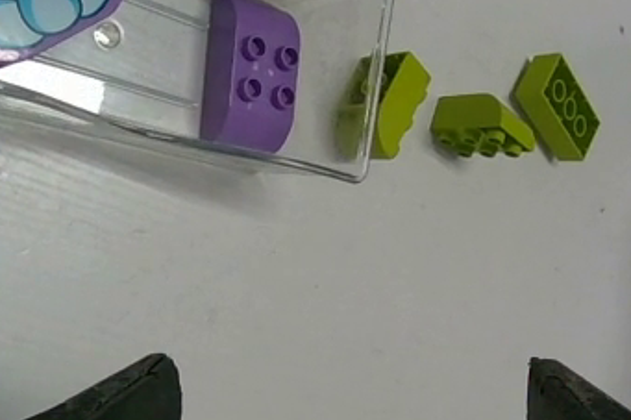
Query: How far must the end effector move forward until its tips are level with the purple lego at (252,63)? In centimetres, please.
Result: Around 16.9 cm forward.
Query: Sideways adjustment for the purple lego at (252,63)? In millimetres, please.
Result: Looks like 45 mm left.
